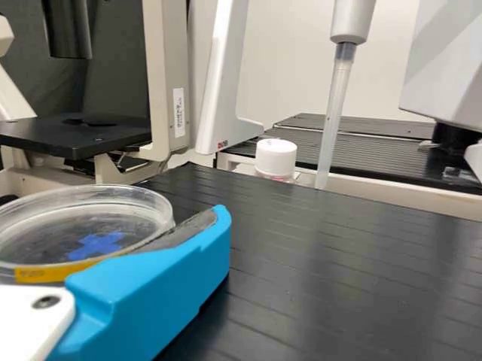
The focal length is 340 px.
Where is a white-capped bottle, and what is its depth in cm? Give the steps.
Location: (276, 159)
Endpoints: (255, 157), (295, 161)
Size in the image = √((295 - 255)² + (161 - 157)²) = 40 px
Physical size ≈ 3.6 cm
Distance = focal length × physical size / size in the image = 340 × 3.6 / 40 = 30.6 cm
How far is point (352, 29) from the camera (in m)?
0.262
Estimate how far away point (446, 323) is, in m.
0.140
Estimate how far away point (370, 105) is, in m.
0.926
